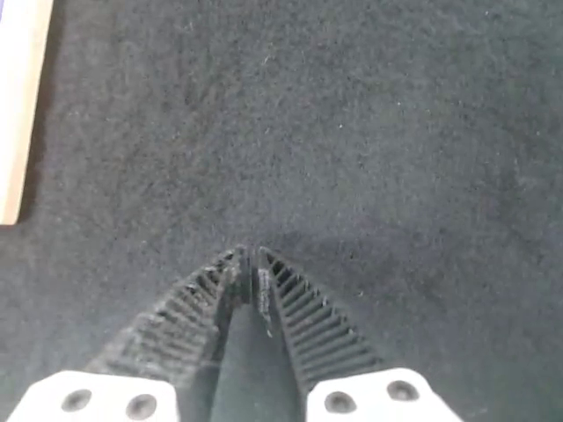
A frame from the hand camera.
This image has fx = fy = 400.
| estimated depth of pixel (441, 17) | 0.14 m. |
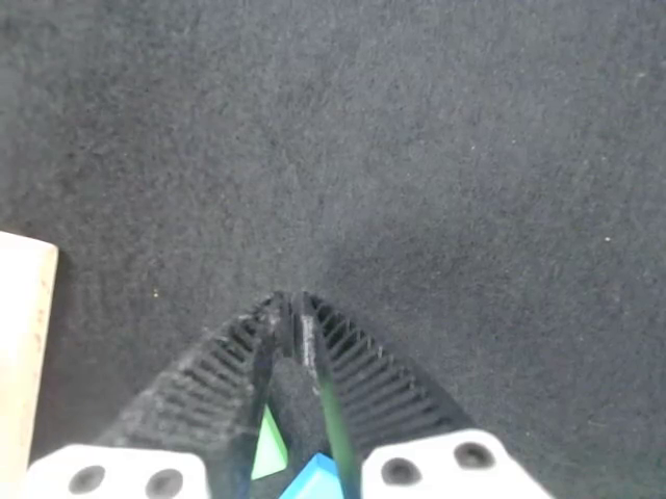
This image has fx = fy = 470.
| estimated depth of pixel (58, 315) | 0.14 m. |
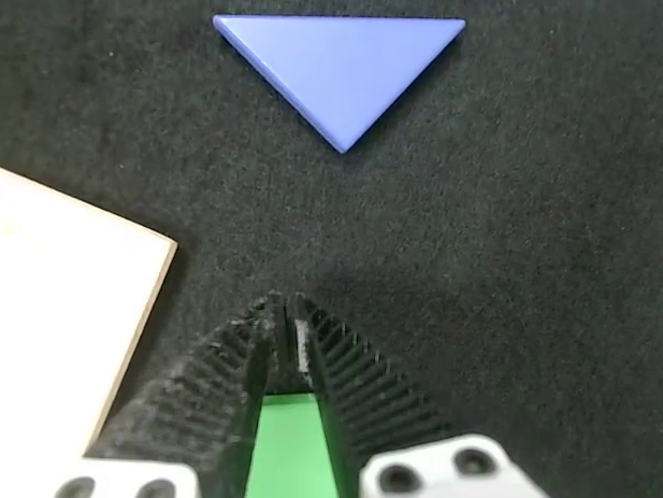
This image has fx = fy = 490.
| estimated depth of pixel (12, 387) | 0.13 m. |
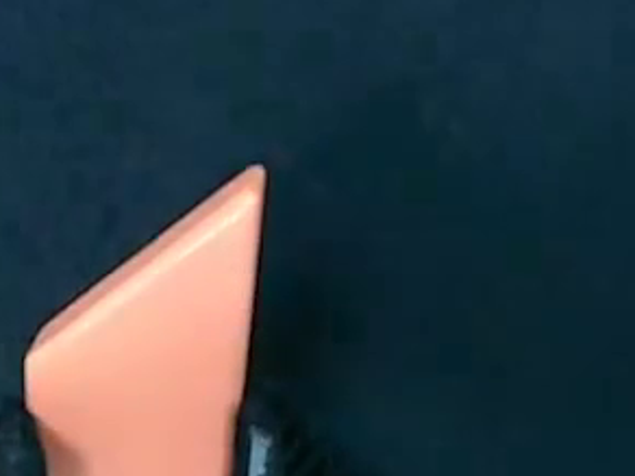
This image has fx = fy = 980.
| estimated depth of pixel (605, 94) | 0.15 m. |
